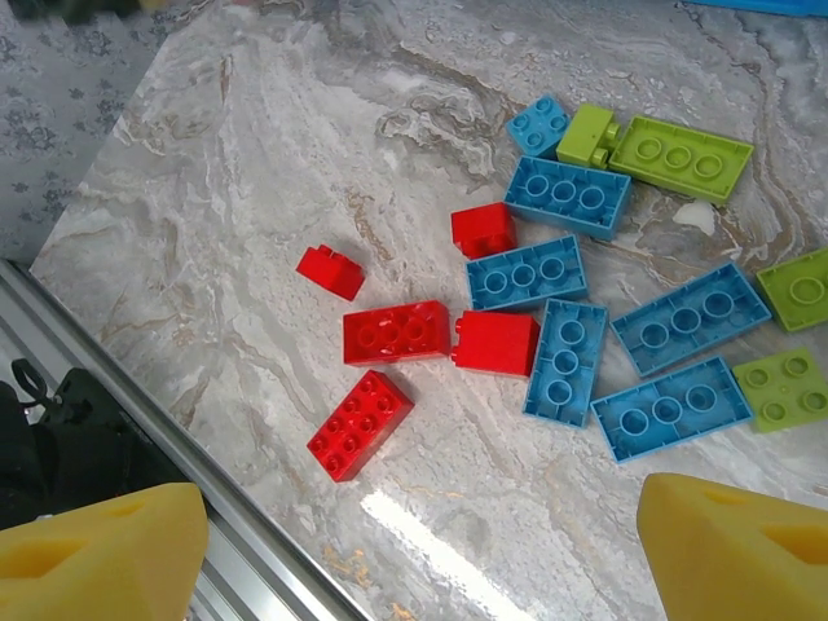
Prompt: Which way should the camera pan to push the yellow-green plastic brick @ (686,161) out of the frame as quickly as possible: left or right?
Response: left

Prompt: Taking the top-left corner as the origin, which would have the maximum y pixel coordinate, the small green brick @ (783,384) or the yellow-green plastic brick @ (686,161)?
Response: the small green brick

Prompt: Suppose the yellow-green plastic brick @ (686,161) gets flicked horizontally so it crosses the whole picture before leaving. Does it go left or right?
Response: left

